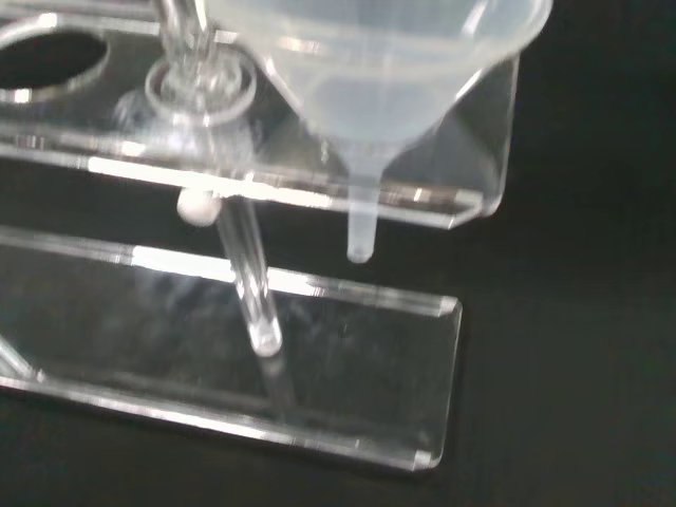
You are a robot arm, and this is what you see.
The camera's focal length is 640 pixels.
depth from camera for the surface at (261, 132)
196 millimeters
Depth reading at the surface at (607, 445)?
313 millimeters
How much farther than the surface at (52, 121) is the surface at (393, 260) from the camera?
188 millimeters
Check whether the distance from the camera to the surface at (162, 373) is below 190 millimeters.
no
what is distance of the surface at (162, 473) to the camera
311 millimeters
